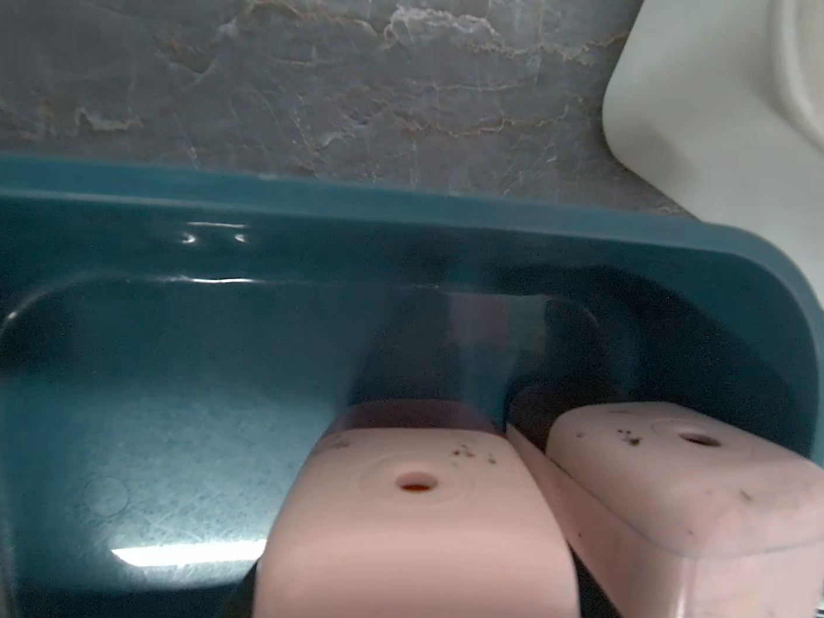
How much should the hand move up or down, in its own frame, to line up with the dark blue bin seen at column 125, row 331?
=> 1.5 inches up
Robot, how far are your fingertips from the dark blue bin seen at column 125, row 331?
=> 4.1 inches
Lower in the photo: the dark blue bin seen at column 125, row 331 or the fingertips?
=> the fingertips
